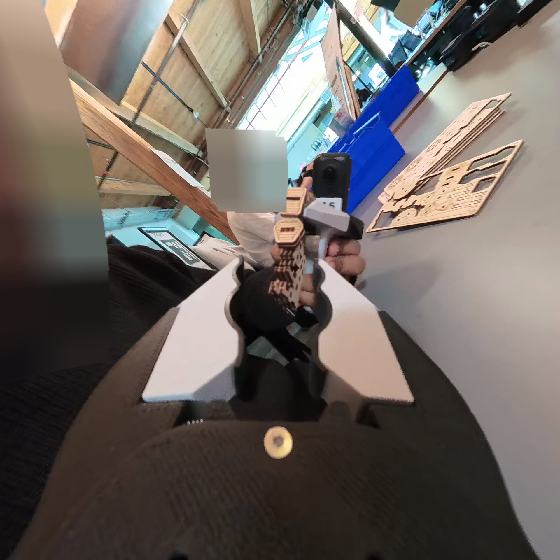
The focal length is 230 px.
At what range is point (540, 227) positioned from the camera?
0.531ft

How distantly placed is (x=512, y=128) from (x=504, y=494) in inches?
14.46

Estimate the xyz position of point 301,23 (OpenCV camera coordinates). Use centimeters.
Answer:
(44.1, -535.9, 490.3)

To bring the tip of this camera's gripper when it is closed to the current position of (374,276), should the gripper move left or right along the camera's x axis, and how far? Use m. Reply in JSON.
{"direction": "right", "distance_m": 0.119}

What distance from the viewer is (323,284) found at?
107mm

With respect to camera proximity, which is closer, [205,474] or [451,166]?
[205,474]

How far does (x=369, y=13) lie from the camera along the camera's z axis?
474.2cm

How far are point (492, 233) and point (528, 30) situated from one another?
1.644 ft

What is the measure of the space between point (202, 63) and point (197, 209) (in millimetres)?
3352

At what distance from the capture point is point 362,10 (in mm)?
4657

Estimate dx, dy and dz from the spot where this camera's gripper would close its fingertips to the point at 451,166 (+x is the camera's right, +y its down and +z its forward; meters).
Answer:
(0.230, -0.138, 0.163)

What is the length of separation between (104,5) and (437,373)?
9.728 feet

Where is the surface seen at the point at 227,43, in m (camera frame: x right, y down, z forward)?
(-0.950, -4.271, 4.240)

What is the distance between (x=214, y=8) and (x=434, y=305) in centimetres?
535.2

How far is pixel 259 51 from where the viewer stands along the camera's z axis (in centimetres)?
475.3

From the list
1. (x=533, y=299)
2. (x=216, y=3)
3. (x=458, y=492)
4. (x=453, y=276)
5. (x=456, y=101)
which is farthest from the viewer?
(x=216, y=3)

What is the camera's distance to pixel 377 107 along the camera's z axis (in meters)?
0.842

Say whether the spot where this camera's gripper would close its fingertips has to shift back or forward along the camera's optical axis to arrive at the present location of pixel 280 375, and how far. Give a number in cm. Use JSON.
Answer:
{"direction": "forward", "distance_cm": 16.8}

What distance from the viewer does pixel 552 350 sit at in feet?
0.383

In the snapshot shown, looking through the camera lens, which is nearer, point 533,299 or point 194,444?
point 194,444

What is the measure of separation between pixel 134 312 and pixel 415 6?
307.0 centimetres

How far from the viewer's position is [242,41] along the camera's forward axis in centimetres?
454.8

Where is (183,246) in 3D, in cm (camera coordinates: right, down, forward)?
(-43.5, -15.3, 106.4)

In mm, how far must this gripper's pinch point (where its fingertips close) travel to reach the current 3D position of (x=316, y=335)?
392

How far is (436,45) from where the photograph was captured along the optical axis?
2.043 metres

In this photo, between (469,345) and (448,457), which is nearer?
(448,457)

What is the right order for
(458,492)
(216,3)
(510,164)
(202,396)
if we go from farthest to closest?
(216,3), (510,164), (202,396), (458,492)
